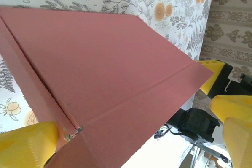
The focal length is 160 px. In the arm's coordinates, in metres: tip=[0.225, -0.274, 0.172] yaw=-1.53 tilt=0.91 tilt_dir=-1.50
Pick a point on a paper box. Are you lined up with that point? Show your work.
Paper box: pixel (105, 66)
Going straight down, the gripper lands at: (114, 113)
Offset right in the picture ≈ 0.028 m, ignoring height (the point only appears left of the landing spot because of the viewpoint)
Offset up in the picture ≈ 0.012 m
Picture right, in the arm's axes = (cos(yaw), sin(yaw)) = (cos(-1.53), sin(-1.53)) = (0.041, -0.999)
Picture up, in the arm's axes = (-sin(yaw), cos(yaw)) = (0.999, 0.041)
Move = offset right × picture right + offset up × picture up = 0.028 × (0.041, -0.999) + 0.012 × (0.999, 0.041) = (0.013, -0.027) m
Target = tip + move = (0.225, -0.274) + (0.013, -0.027) = (0.238, -0.301) m
Distance to move = √(0.013² + (-0.027)²) = 0.030 m
Lined up (within 0.02 m)? 0.030 ≥ 0.02, so no
